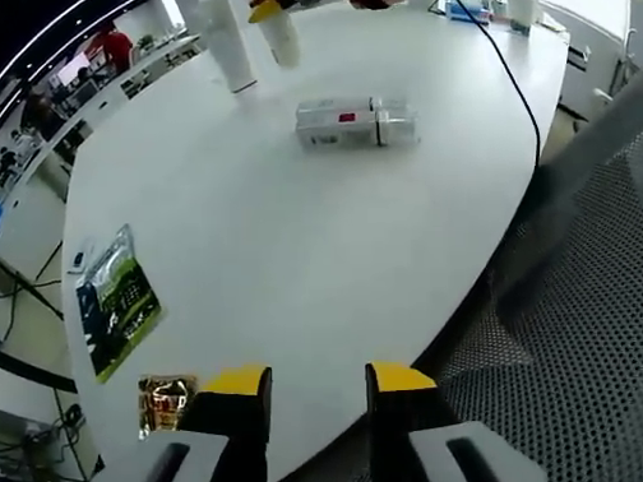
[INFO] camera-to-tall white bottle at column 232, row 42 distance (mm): 278
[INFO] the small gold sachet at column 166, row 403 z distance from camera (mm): 151
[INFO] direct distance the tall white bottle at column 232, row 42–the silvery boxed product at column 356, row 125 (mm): 224
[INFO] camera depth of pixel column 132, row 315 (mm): 199
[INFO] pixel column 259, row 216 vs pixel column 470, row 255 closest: pixel column 470, row 255
